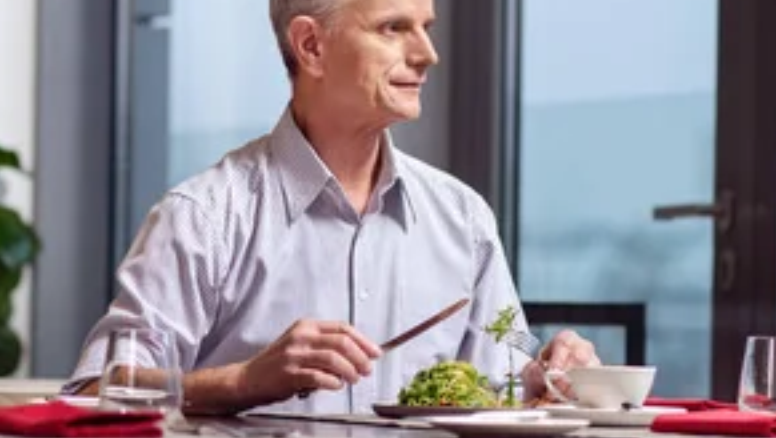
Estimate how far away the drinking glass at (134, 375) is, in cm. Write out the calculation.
Endpoints: (135, 329), (135, 409)
Real size ~ 8.6 cm
Apparent size = 409 - 329 = 80 px
Focal length ~ 2360 px
Distance = focal length * real size / apparent size = 2360 * 8.6 / 80 = 253.7 cm
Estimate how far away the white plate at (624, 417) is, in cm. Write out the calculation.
Endpoints: (543, 408), (686, 409)
Real size ~ 17.2 cm
Apparent size = sqrt((686 - 543)**2 + (409 - 408)**2) = 143 px
Distance = focal length * real size / apparent size = 2360 * 17.2 / 143 = 283.9 cm
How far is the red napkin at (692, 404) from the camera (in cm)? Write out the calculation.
Endpoints: (647, 402), (737, 406)
Real size ~ 12.0 cm
Apparent size = sqrt((737 - 647)**2 + (406 - 402)**2) = 90 px
Distance = focal length * real size / apparent size = 2360 * 12.0 / 90 = 314.7 cm
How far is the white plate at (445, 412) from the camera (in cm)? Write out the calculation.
Endpoints: (372, 411), (538, 411)
Real size ~ 19.4 cm
Apparent size = 538 - 372 = 166 px
Distance = focal length * real size / apparent size = 2360 * 19.4 / 166 = 275.8 cm
